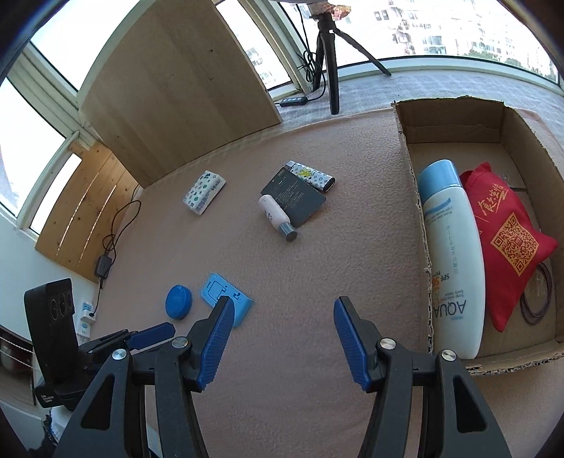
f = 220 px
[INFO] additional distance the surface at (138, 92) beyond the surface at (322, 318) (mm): 151
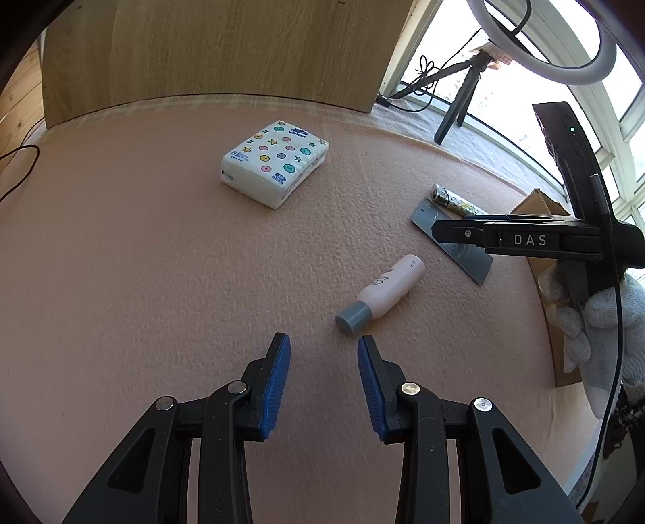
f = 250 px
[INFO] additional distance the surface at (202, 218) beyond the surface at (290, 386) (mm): 30
